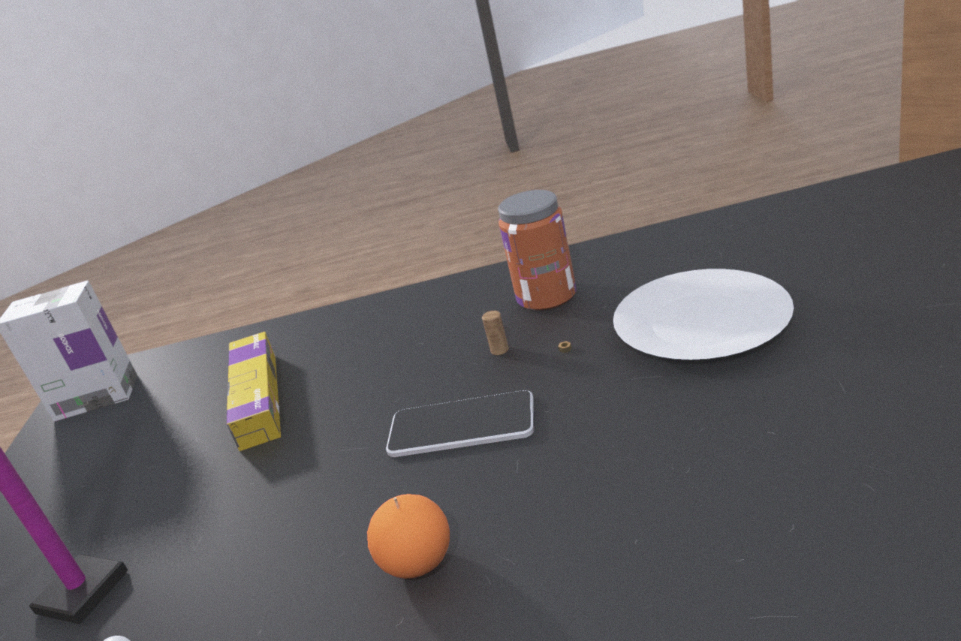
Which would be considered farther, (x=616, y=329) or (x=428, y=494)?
(x=616, y=329)

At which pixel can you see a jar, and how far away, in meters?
(537, 249), 0.955 meters

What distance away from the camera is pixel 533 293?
98.7 centimetres

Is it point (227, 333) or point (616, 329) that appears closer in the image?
point (616, 329)

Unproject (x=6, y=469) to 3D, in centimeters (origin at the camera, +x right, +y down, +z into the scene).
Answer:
(-39.3, 12.3, 66.1)

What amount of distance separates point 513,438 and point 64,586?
0.435m

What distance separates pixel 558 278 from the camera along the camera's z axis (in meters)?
0.980

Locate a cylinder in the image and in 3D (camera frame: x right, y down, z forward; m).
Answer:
[495,332], at (0.017, 0.014, 0.918)

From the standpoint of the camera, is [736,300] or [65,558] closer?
[65,558]

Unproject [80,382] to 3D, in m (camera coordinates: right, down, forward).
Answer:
(-0.511, 0.079, 1.020)

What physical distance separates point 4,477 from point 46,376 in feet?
1.258

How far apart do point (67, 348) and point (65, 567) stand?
0.369 meters

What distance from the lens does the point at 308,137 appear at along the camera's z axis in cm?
429.6

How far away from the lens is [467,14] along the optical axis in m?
4.763

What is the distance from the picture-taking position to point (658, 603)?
587mm

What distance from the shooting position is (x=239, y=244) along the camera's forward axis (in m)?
3.467

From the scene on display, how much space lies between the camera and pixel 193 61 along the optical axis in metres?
3.814

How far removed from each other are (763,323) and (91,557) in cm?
71.2

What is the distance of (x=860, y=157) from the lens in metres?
2.802
